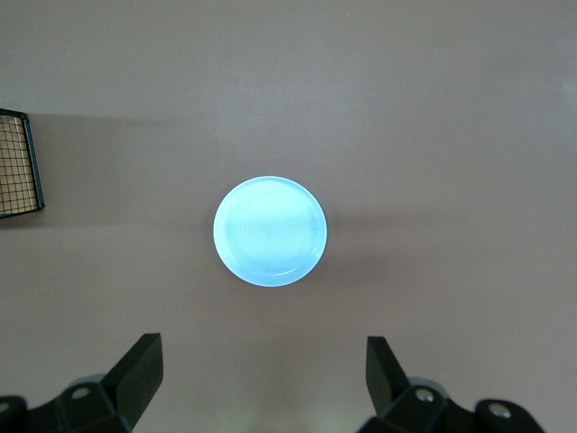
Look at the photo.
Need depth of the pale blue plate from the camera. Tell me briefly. Looks like 59 cm.
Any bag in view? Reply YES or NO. NO
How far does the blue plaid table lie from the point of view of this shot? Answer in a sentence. There isn't a blue plaid table in this view.
